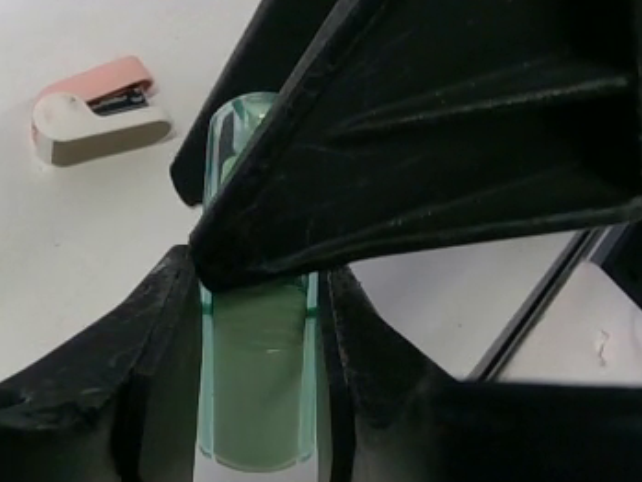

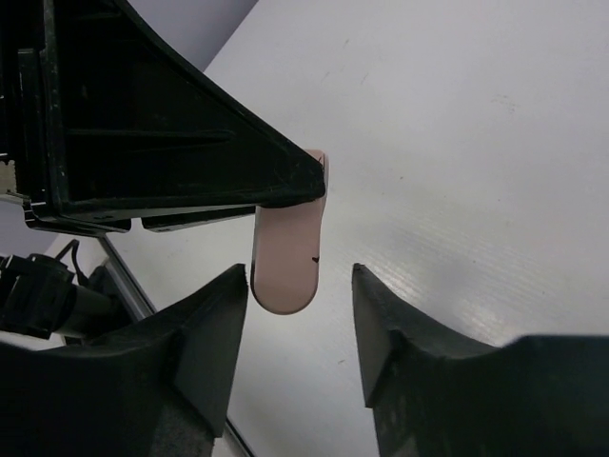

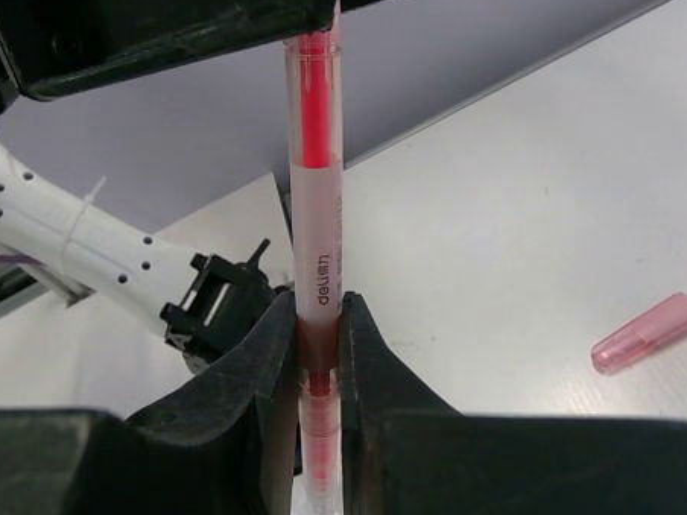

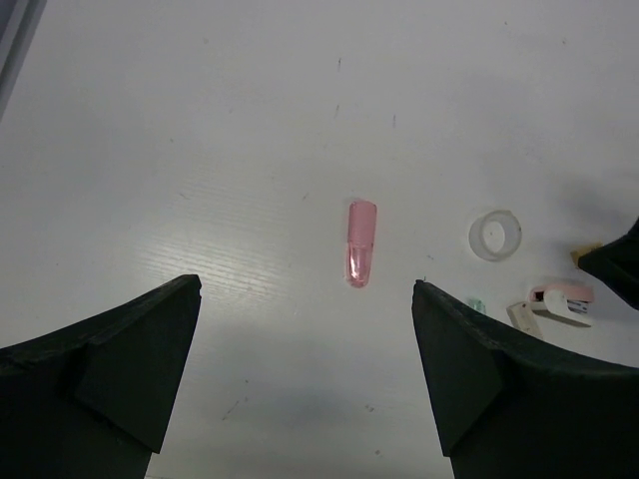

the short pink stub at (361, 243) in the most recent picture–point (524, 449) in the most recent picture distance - 12.4 inches
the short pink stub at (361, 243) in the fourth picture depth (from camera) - 15.1 inches
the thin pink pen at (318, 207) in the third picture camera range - 4.5 inches
